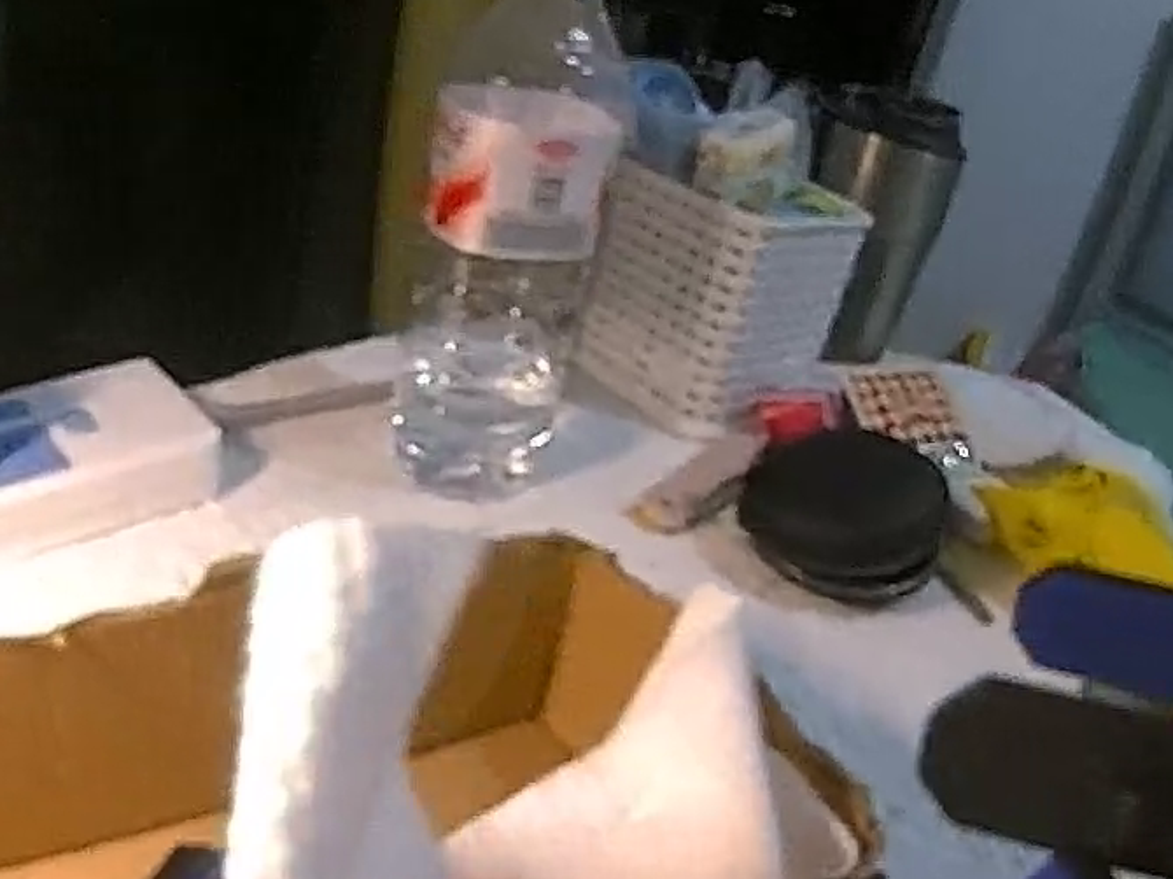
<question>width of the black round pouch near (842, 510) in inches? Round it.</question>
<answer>~3 inches</answer>
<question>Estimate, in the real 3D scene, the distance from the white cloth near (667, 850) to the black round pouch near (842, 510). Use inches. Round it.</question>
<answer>~9 inches</answer>
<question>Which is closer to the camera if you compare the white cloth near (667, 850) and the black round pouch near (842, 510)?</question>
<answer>the white cloth</answer>
